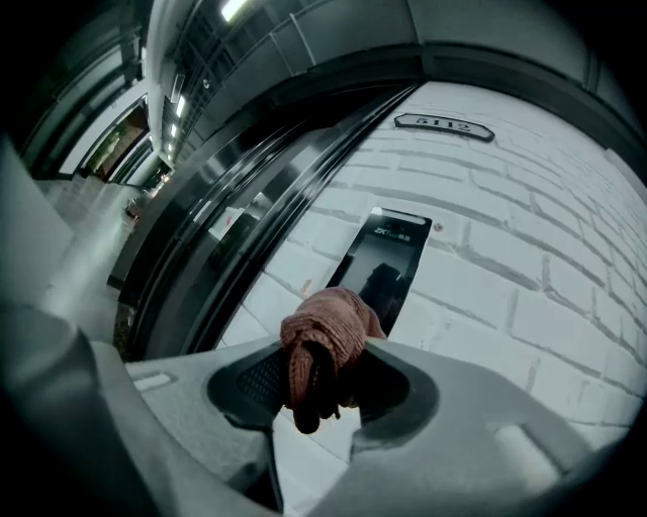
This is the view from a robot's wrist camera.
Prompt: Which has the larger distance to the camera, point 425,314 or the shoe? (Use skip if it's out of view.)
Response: skip

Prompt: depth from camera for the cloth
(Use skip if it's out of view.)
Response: Estimated at 2.8 inches.

